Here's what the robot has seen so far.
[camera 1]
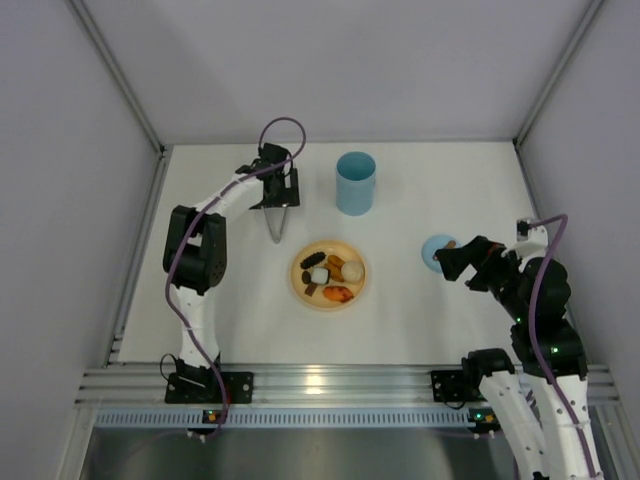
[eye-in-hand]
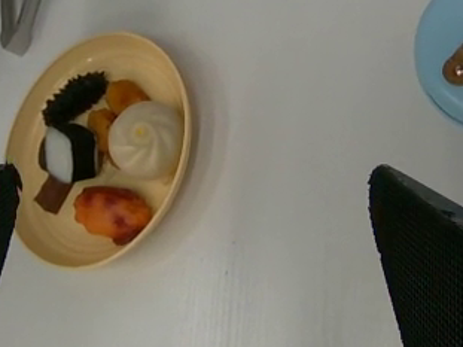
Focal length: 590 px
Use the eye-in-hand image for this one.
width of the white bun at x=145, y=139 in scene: 5.5 cm.
